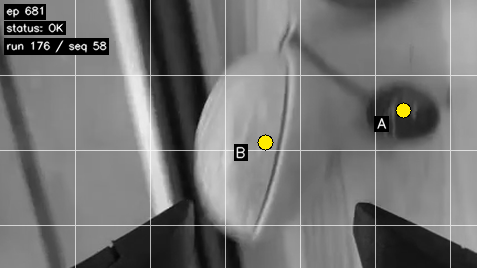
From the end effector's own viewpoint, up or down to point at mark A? Up
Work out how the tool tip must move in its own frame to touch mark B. Left by 0.3 centimeters; up by 2.0 centimeters; forward by 1.3 centimeters
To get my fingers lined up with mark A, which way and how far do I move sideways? Right by 4.6 centimeters
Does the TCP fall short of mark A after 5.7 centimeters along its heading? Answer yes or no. No
